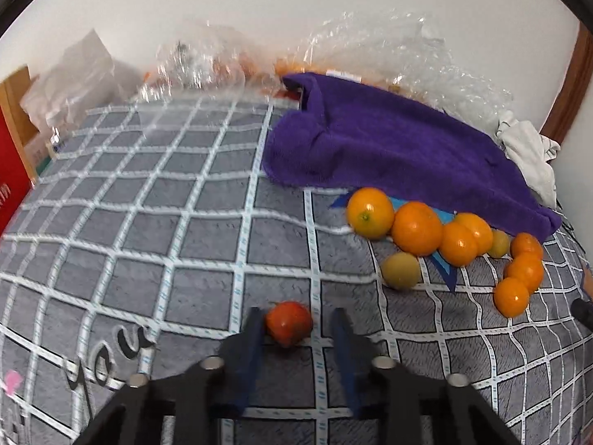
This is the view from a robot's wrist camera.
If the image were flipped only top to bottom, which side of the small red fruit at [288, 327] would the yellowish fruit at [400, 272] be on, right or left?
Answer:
Right
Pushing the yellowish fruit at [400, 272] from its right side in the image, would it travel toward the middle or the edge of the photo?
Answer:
The middle
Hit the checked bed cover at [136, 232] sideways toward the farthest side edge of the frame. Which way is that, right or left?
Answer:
Right
